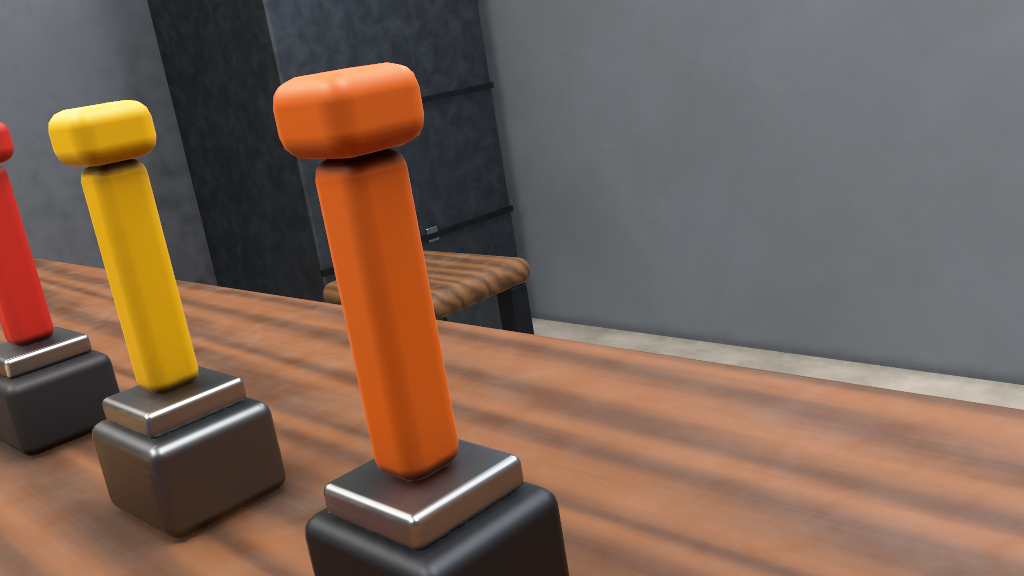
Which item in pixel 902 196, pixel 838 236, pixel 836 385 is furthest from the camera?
pixel 838 236

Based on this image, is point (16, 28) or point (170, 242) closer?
point (16, 28)

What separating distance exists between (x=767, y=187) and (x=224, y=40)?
5.603ft

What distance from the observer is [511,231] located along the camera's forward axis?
3.50 meters

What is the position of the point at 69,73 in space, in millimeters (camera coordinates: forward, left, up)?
(3013, 1410, 683)

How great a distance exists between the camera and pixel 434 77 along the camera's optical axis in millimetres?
3179

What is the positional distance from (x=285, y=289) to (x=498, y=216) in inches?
32.16

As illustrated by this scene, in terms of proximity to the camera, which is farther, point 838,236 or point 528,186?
point 528,186

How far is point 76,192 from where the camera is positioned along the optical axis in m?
3.06

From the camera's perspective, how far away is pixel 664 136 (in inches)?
117.49

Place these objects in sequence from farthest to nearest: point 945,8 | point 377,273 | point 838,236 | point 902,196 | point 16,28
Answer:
point 16,28
point 838,236
point 902,196
point 945,8
point 377,273

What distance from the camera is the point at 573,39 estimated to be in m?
3.12

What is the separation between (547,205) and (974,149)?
1482mm

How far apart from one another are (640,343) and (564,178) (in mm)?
639

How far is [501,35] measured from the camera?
3.33 meters

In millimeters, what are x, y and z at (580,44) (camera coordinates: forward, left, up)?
(3105, -225, 800)

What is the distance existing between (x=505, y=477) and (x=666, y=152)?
106.84 inches

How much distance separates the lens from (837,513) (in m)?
0.43

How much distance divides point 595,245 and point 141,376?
2.85m

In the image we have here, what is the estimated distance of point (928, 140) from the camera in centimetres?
242.5

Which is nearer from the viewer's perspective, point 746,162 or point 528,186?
point 746,162

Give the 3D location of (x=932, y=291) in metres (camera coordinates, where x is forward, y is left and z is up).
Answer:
(2.536, -1.127, -0.009)

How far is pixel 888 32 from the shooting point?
241.4 centimetres
